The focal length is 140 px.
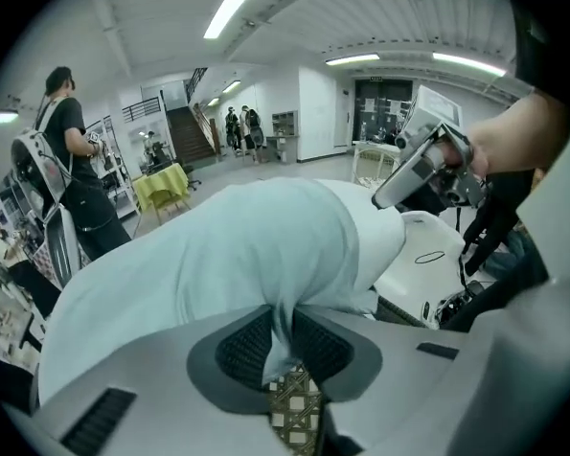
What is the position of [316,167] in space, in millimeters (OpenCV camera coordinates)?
(747, -1447, 3251)

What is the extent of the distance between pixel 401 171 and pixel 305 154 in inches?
156.20

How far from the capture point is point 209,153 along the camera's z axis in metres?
4.780

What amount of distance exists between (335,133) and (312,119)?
1083mm

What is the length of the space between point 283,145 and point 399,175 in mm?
3787

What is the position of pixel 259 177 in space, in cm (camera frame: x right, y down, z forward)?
(-53.2, -104.4, 288.1)

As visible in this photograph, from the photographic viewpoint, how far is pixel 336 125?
3747 mm

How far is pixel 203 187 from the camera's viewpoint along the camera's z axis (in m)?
2.753

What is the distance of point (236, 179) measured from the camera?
2.908m

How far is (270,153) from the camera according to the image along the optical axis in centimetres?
396.1

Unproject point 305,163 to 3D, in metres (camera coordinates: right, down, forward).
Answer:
(0.523, -1.692, 3.584)

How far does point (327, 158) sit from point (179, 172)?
376.5cm

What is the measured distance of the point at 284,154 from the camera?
346.2 centimetres

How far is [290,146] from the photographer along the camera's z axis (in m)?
3.366

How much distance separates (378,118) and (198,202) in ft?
18.203

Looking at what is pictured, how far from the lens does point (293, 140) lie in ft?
10.845

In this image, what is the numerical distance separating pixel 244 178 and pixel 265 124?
7.231 ft

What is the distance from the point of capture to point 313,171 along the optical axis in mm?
2976
